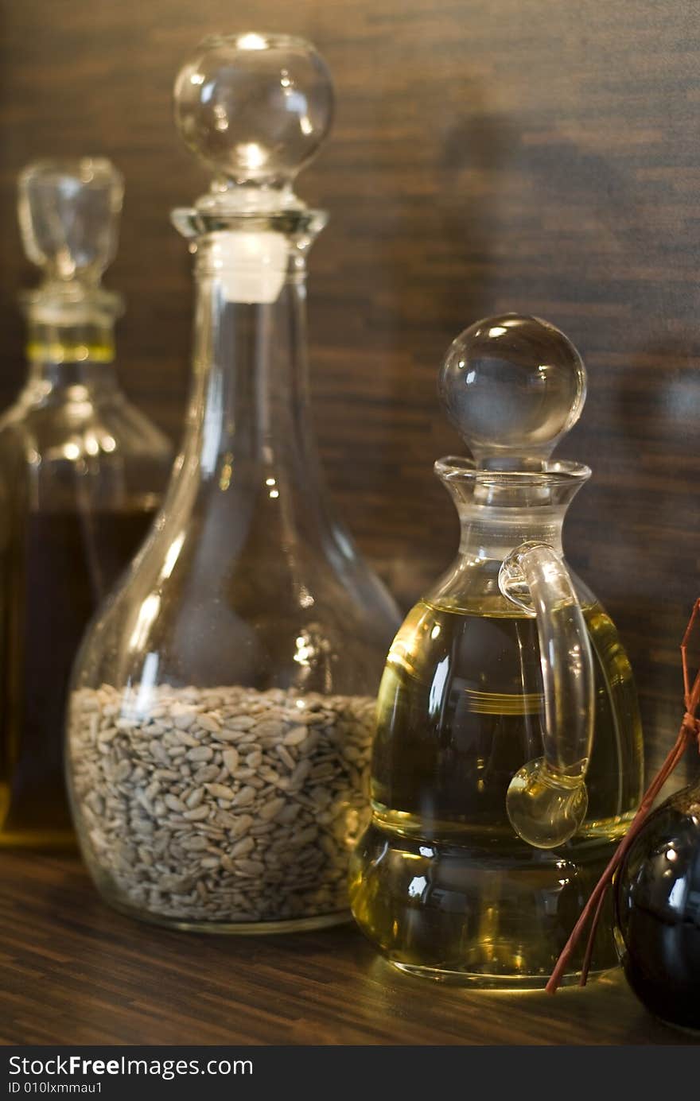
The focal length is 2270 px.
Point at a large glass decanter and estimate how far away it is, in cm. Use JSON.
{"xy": [240, 568], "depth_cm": 71.6}
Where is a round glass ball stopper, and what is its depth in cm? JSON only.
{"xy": [254, 107], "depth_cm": 71.4}
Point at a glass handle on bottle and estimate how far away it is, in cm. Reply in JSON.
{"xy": [565, 699], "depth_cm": 62.3}
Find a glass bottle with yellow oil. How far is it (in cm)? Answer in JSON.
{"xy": [499, 699], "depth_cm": 64.9}
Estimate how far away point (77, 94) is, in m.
0.920
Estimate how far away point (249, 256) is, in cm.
71.6
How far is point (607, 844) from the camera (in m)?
0.663
